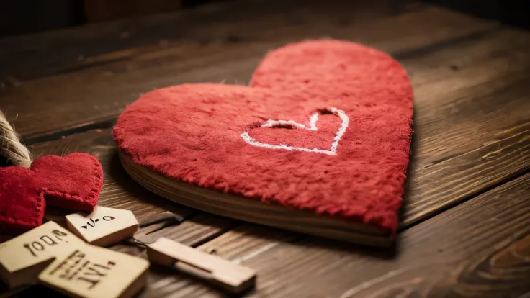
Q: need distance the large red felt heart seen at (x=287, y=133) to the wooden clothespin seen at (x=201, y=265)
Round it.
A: 13 centimeters
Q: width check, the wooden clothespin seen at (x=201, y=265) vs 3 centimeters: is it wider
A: no
